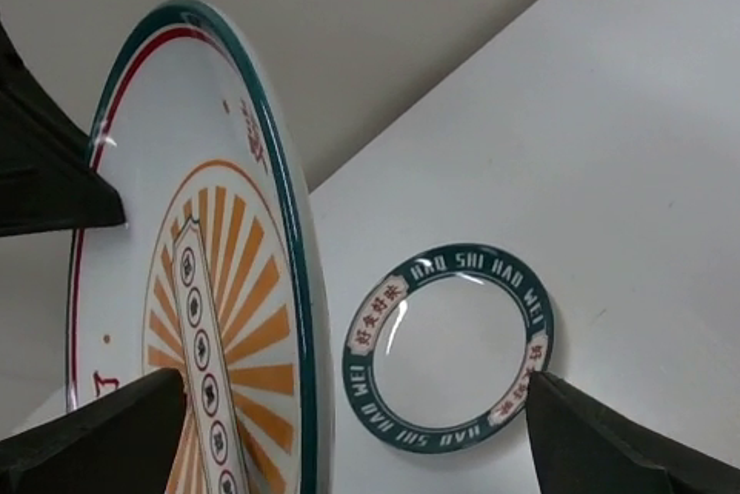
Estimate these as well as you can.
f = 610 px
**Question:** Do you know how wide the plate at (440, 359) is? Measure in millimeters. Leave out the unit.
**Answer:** 197

